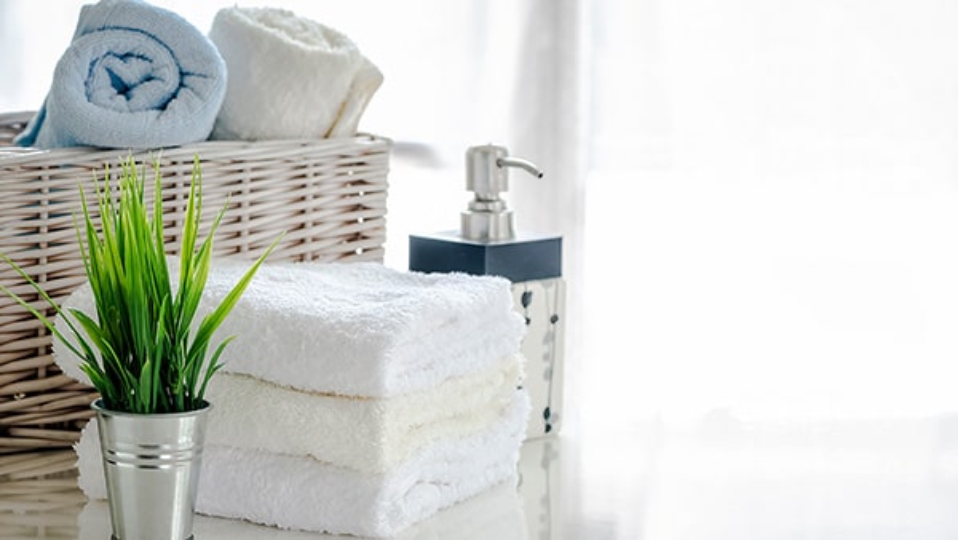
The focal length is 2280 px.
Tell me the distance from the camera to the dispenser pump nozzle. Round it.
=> around 1.4 m
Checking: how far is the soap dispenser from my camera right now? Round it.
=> around 1.4 m
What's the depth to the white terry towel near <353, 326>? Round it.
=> around 1.2 m
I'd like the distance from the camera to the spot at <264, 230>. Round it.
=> around 1.5 m
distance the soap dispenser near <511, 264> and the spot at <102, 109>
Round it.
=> around 0.3 m
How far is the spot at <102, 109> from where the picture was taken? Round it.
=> around 1.4 m
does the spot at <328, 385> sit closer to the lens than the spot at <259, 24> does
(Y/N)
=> Y
